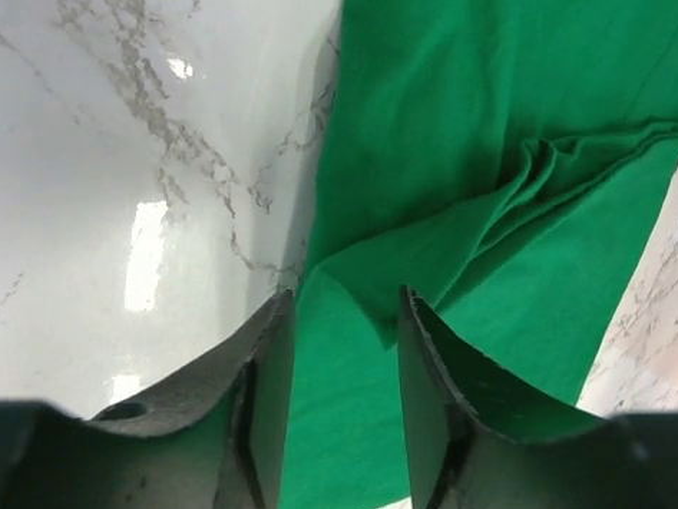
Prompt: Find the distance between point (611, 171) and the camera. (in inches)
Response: Measured from the camera, point (611, 171) is 9.6 in away.

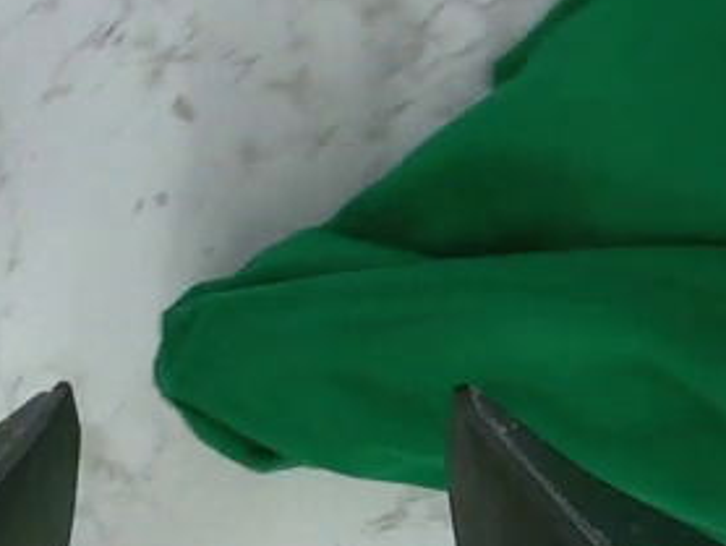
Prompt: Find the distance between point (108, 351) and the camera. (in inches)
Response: Measured from the camera, point (108, 351) is 15.3 in away.

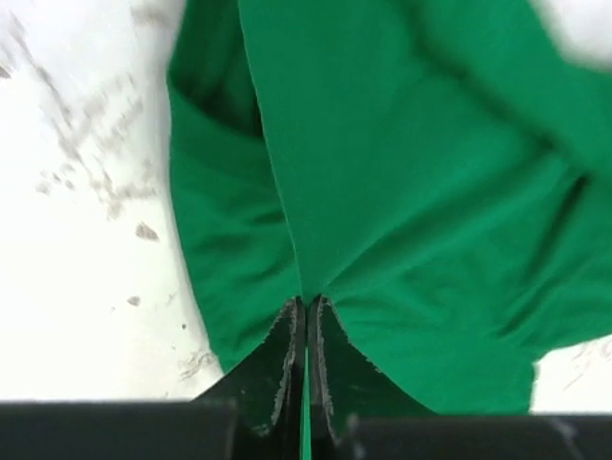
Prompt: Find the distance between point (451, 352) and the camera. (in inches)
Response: Measured from the camera, point (451, 352) is 12.3 in away.

